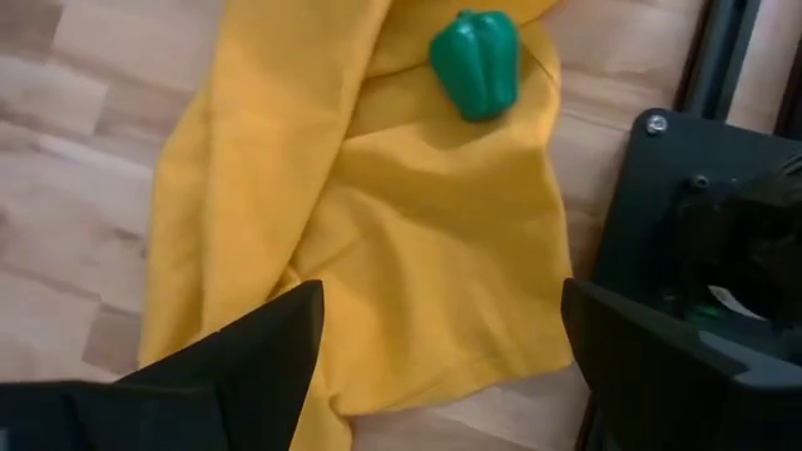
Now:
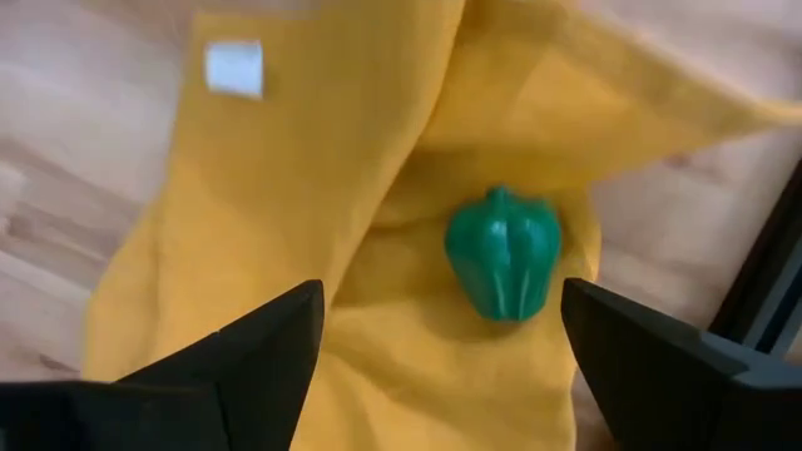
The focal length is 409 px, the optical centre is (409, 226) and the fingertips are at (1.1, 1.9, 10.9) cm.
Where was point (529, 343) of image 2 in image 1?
[508, 128]
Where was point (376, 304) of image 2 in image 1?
[382, 130]
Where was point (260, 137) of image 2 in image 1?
[279, 9]
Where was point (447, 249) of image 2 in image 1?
[432, 66]
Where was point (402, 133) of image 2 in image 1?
out of view
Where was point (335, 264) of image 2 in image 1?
[345, 90]
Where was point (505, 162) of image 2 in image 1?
out of view
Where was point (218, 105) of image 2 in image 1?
out of view
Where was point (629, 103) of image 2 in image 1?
out of view
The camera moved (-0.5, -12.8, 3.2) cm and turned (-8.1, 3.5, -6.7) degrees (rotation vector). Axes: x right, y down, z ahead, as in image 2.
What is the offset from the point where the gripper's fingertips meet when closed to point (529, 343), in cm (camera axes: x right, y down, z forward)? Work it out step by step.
Match in image 1: (508, 128)
Lens distortion: small
Without the rotation = (508, 128) rotated by (8.1, -3.5, 6.7) degrees = (500, 78)
Shift in y = 78 − 343 = -265 px
Pixels from centre = 78 − 226 = -148 px
Depth = (focal length × move down − pixels from centre × move ahead) ÷ shift = (409 × (-12.8) − (-148) × 3.2) ÷ (-265) = (-5235.2 − (-473.6)) ÷ (-265) = -4761.6 ÷ (-265) = 18.0 cm
Right of the camera = (x − centre x) × depth ÷ focal length = (529 − 409) × 18.0 ÷ 409 = 5.3 cm
Down from the camera = (y − centre y) × depth ÷ focal length = (343 − 226) × 18.0 ÷ 409 = 5.1 cm
From the fingertips = (right, down, depth) − fingertips = (5.3, 5.1, 18.0) − (1.1, 1.9, 10.9) = (4.2, 3.2, 7.1) cm
Would closing now pinch that exact spot? no
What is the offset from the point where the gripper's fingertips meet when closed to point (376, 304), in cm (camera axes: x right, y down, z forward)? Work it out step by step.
Match in image 1: (382, 130)
Lens distortion: small
Without the rotation = (382, 130) rotated by (8.1, -3.5, 6.7) degrees = (370, 62)
Shift in y = 62 − 304 = -242 px
Pixels from centre = 62 − 226 = -164 px
Depth = (focal length × move down − pixels from centre × move ahead) ÷ shift = (409 × (-12.8) − (-164) × 3.2) ÷ (-242) = (-5235.2 − (-524.8)) ÷ (-242) = -4710.4 ÷ (-242) = 19.5 cm
Right of the camera = (x − centre x) × depth ÷ focal length = (376 − 409) × 19.5 ÷ 409 = -1.6 cm
Down from the camera = (y − centre y) × depth ÷ focal length = (304 − 226) × 19.5 ÷ 409 = 3.7 cm
From the fingertips = (right, down, depth) − fingertips = (-1.6, 3.7, 19.5) − (1.1, 1.9, 10.9) = (-2.7, 1.8, 8.6) cm
Would closing now pinch that exact spot? no
